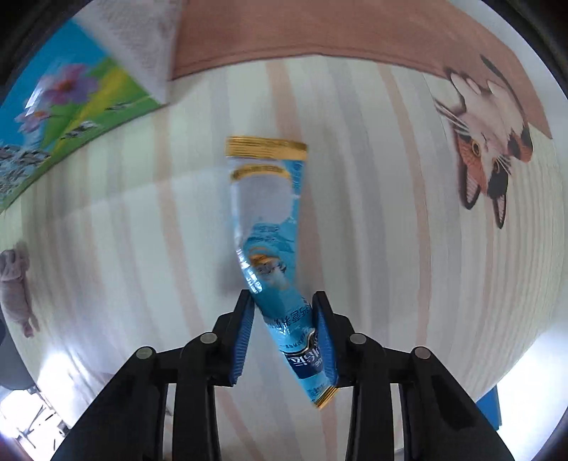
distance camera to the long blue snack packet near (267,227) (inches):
4
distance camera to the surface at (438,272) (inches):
5
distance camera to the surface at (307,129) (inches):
5
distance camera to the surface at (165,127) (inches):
4
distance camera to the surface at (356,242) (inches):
5
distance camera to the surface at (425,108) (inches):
5
